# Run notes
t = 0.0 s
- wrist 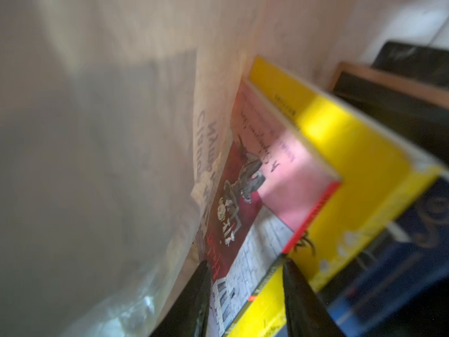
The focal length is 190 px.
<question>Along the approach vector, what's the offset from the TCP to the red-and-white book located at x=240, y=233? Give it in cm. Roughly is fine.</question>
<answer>Around 4 cm.</answer>
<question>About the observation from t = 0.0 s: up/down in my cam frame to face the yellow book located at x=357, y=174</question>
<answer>Up.</answer>
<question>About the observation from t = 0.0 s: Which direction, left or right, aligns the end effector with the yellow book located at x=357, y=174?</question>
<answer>Right.</answer>
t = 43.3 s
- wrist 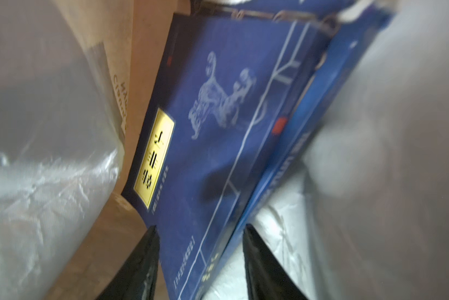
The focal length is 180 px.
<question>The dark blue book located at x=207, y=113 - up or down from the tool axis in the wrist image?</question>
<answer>Up.</answer>
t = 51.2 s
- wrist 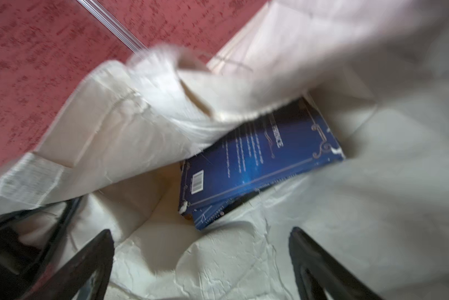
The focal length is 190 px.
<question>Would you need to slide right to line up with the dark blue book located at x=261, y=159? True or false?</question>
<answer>True.</answer>
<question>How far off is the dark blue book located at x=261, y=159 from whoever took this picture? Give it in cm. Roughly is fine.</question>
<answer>Around 22 cm.</answer>
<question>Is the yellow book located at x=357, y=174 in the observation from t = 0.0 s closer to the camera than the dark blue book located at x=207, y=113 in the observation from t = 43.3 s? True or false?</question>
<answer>True.</answer>
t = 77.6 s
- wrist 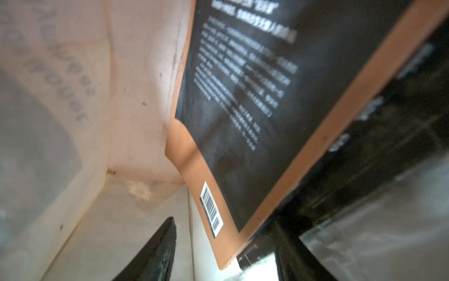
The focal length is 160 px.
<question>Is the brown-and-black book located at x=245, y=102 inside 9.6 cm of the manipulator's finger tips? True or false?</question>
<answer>True.</answer>
